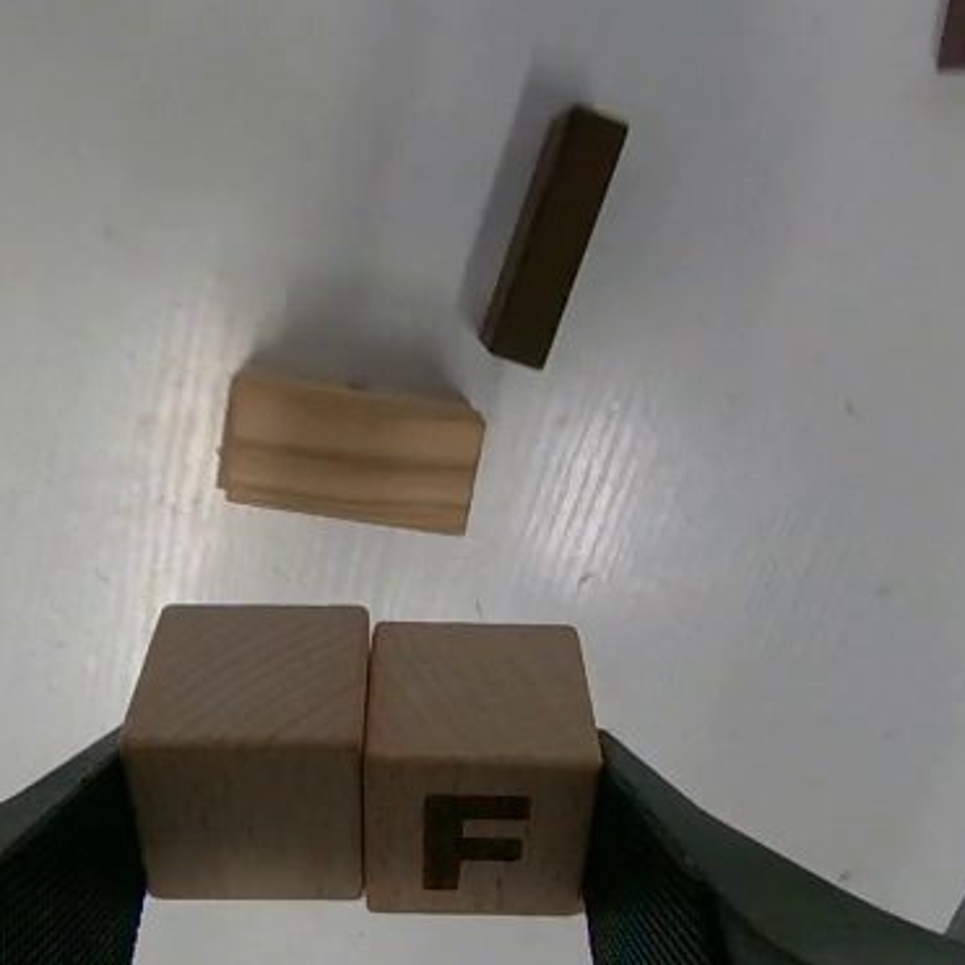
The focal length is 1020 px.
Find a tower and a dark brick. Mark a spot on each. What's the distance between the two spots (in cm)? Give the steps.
Tower: pixel (355, 451), depth ~ 24.4 cm
Dark brick: pixel (555, 235), depth ~ 24.2 cm
Difference in the image plane ~ 7.0 cm
Depth difference = 24.4 - 24.2 = 0.2 cm
Distance = sqrt(difference in the image plane**2 + depth difference**2) = sqrt(7.0**2 + 0.2**2) = 7.0 cm
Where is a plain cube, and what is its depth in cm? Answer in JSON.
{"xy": [248, 750], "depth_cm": 12.5}
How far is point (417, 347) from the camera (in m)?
0.28
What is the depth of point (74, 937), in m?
0.11
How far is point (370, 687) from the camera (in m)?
0.14
